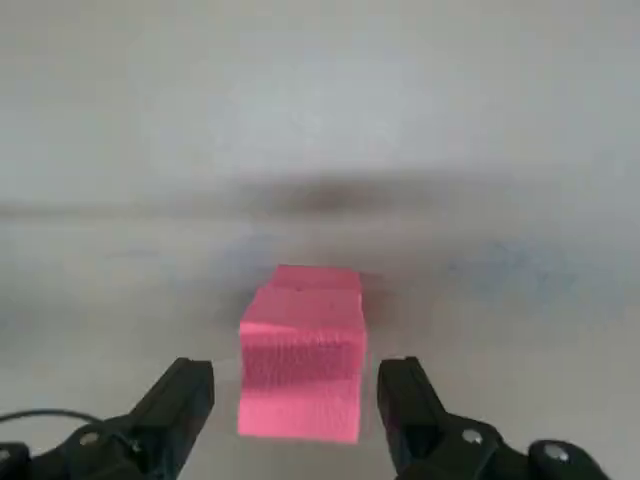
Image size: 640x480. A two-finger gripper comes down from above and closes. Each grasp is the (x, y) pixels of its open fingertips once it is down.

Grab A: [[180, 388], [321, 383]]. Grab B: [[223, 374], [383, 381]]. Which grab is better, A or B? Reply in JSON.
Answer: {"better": "B", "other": "finger_hits_object"}

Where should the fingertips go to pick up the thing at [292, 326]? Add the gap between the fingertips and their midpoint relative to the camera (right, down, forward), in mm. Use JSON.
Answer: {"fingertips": [[233, 350], [378, 361]], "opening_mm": 80, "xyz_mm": [-10, 62, 215]}

